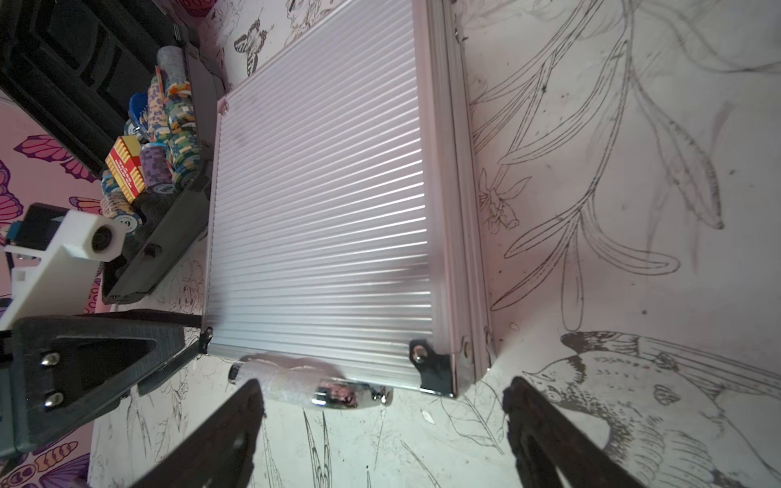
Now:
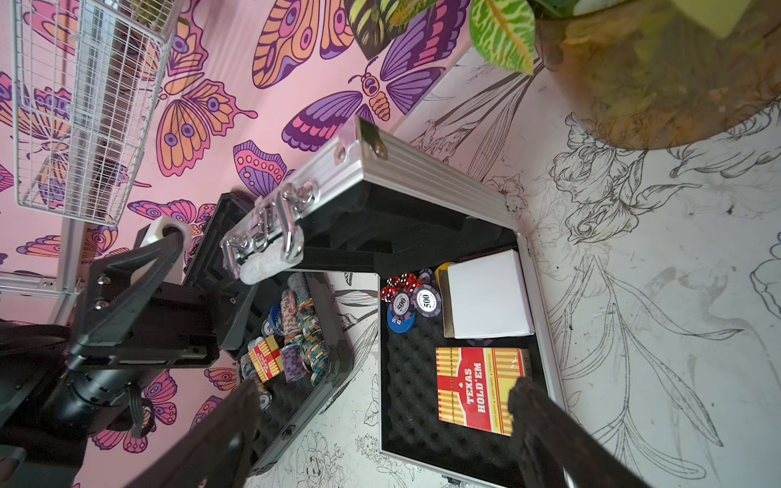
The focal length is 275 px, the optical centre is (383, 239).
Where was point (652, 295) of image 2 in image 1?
[697, 17]
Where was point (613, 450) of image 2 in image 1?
[552, 248]
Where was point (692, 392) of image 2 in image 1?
[704, 159]
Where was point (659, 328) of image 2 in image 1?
[689, 69]
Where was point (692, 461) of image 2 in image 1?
[664, 253]
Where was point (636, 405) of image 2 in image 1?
[608, 187]
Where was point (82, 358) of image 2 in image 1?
out of view
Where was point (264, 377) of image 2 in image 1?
[129, 195]
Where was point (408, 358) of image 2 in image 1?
hidden
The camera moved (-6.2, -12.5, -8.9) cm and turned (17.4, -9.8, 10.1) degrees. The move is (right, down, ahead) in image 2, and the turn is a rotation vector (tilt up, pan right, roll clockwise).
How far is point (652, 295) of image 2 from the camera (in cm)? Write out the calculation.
Same point in image 1: (697, 17)
Lens distortion: small, but non-square pixels can throw off triangulation
Depth ≈ 21.7 cm
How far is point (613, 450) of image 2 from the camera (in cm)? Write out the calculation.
Same point in image 1: (552, 248)
Lens distortion: small, but non-square pixels can throw off triangulation
Depth ≈ 21.1 cm
